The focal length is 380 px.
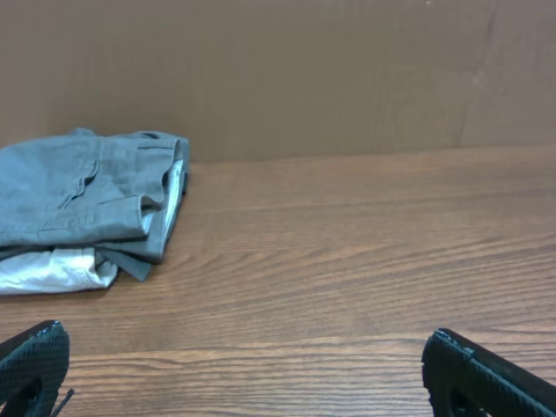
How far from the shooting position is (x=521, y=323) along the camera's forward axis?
1.052 ft

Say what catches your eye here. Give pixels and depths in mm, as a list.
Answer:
- brown cardboard wall [342,70]: 558 mm

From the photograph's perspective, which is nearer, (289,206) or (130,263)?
(130,263)

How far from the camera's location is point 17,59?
493 mm

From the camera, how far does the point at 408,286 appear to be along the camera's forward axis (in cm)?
35.9

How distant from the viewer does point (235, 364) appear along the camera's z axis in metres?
0.28

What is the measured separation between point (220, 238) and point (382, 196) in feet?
0.73

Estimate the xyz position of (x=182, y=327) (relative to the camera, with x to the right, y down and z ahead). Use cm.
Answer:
(-8.2, 10.1, 31.5)

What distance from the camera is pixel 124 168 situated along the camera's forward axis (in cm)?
45.3

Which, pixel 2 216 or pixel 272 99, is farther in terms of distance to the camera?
pixel 272 99

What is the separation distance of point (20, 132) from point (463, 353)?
0.66m

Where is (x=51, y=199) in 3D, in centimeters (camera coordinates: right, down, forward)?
(-24.7, -0.9, 39.1)

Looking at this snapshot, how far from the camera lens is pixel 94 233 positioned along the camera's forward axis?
322 mm

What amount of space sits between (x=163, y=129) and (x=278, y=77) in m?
0.19

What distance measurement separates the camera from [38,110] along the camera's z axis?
53.5cm

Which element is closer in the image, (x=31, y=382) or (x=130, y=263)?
(x=31, y=382)

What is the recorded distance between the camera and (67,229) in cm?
32.1

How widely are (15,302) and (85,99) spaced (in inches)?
12.69
